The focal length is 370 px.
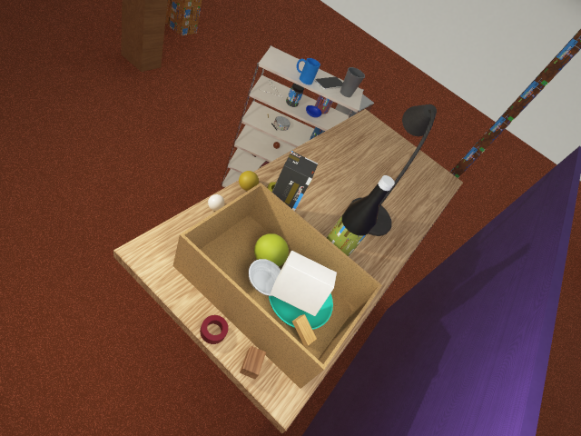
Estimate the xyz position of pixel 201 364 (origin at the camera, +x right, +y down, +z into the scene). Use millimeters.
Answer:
(-379, 621, 1576)

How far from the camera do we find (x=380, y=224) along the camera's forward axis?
114.0 cm

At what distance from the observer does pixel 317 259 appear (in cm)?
92.6

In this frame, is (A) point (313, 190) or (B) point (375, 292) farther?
(A) point (313, 190)

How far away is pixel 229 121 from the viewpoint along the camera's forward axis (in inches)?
105.99

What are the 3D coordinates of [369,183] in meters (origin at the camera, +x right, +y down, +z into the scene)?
(0.275, -0.121, 1.288)

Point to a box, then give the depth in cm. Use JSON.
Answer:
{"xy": [294, 179], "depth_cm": 87.3}

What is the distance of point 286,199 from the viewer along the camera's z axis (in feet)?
3.027

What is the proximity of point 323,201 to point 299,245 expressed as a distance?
0.822 feet

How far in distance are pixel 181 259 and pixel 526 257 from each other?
0.812m

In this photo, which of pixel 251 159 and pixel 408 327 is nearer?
pixel 408 327

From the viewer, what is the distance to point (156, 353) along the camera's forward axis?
1.543 metres

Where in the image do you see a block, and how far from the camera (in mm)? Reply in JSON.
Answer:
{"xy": [252, 362], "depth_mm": 731}

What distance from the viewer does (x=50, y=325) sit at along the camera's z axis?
147.4 cm

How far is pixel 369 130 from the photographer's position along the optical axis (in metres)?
1.513

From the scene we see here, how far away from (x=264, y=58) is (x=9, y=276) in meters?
1.443

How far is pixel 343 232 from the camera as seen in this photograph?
0.893 metres

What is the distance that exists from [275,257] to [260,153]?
1.285m

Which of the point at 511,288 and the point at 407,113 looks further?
the point at 407,113
